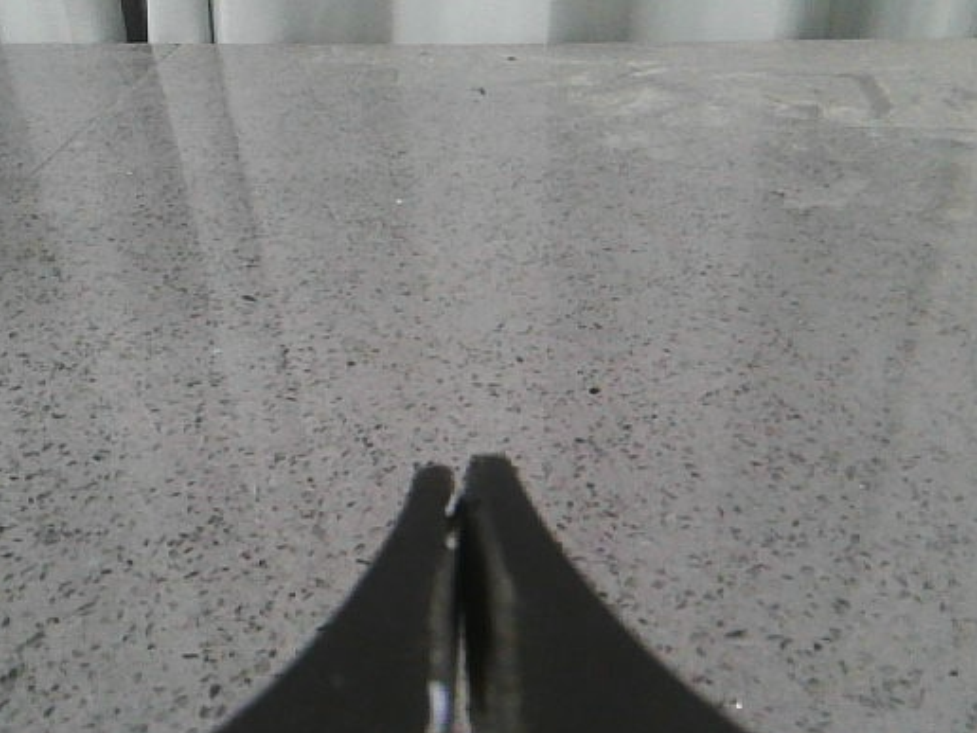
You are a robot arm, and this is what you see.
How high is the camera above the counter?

The camera is at 0.158 m.

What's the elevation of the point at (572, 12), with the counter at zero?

It's 0.020 m up.

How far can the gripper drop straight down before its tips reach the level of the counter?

The tips are 0.076 m up.

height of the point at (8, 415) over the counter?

Its height is 0.000 m.

